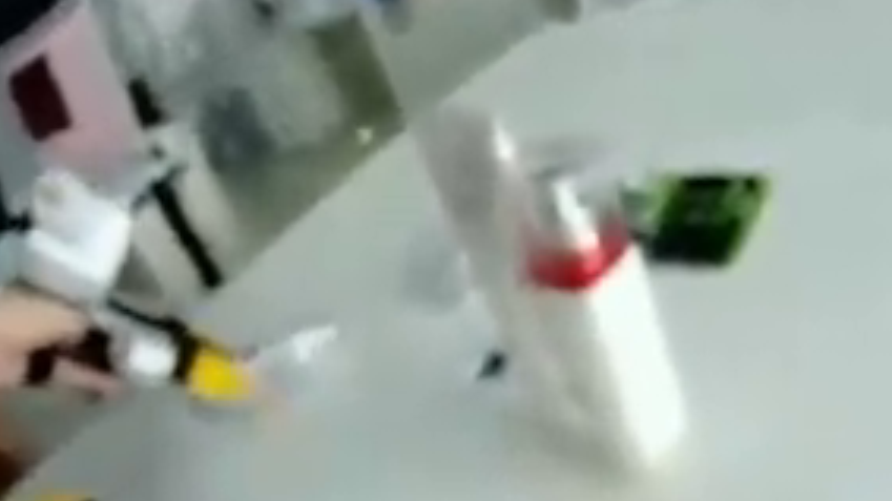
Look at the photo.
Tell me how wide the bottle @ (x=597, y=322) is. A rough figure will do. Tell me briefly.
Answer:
The true width of the bottle @ (x=597, y=322) is 5 cm.
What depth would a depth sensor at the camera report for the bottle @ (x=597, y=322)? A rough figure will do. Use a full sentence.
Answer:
The distance from the camera to the bottle @ (x=597, y=322) comes out to 26 cm.
